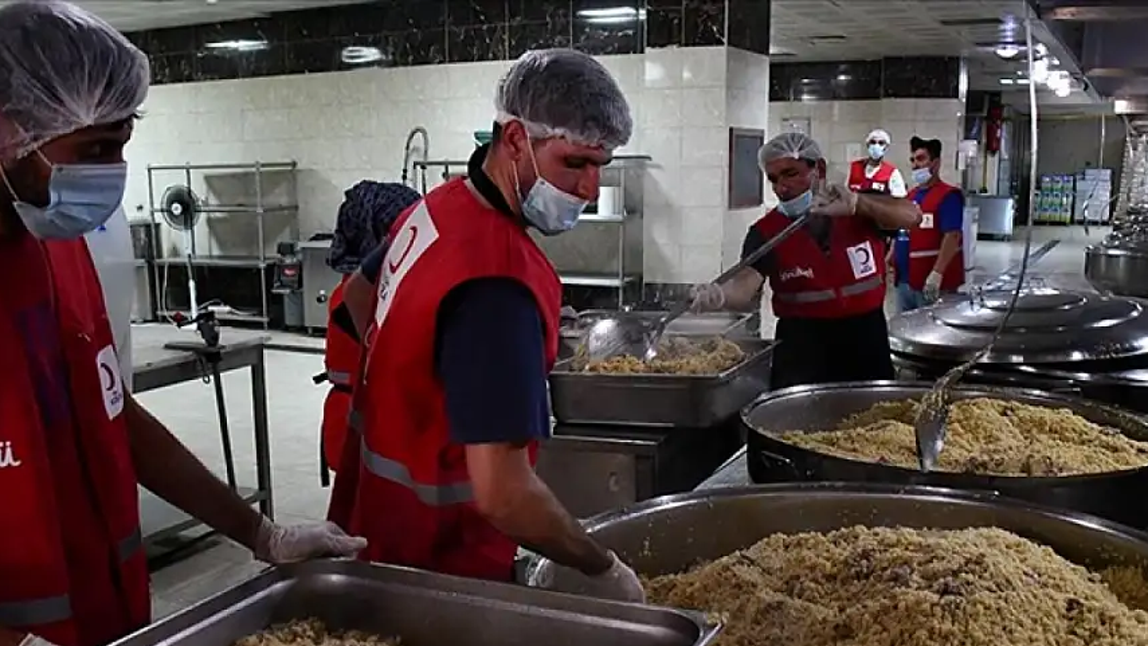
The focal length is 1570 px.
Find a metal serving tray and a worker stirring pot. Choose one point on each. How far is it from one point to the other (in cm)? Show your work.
Metal serving tray: at (661, 392), depth ≈ 394.4 cm
Worker stirring pot: at (481, 344), depth ≈ 237.6 cm
Gap across the image ≈ 38.6 cm
Depth gap = 394.4 − 237.6 = 156.8 cm
Straight-line distance = √(gap across the image² + depth gap²) = √(38.6² + 156.8²) = 161.5 cm
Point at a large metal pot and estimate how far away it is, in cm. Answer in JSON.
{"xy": [1051, 492], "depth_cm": 275.1}
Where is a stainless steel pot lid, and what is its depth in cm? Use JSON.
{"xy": [1041, 328], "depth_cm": 373.4}
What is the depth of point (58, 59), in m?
2.246
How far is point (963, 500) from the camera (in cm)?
273.8
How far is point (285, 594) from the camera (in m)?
2.260
